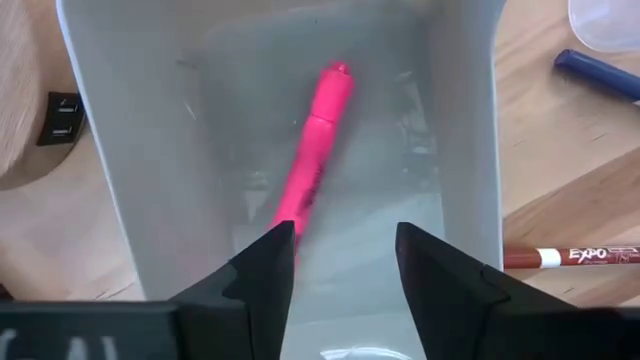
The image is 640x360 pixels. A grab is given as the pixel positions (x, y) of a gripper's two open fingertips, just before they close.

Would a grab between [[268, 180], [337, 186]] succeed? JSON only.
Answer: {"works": true}

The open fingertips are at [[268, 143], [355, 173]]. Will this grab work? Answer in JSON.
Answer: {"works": true}

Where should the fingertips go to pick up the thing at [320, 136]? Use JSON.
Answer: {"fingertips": [[279, 138], [348, 160]]}

